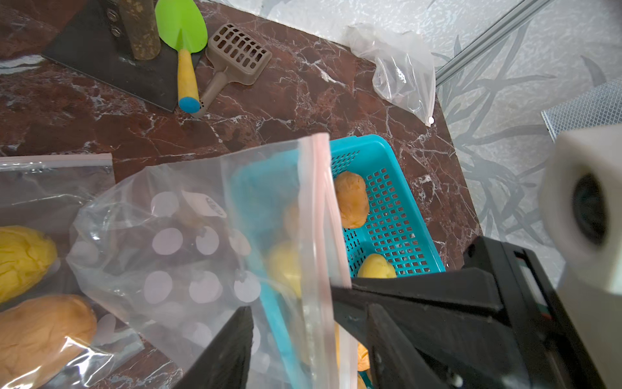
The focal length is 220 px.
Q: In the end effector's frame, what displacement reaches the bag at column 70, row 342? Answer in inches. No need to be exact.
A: Left by 8 inches, down by 4 inches, forward by 2 inches.
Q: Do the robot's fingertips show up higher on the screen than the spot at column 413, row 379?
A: Yes.
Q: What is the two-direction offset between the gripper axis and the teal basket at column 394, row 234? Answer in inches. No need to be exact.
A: Right by 6 inches, down by 5 inches.
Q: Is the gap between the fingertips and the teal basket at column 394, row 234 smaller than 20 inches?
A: Yes.
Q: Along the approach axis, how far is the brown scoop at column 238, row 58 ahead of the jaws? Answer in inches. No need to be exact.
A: 14 inches.
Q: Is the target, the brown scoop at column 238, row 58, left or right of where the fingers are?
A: Left.
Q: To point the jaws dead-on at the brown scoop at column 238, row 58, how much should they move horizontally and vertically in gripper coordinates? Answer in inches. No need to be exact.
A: Left by 5 inches, up by 4 inches.
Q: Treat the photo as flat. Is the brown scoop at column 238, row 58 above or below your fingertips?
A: Above.
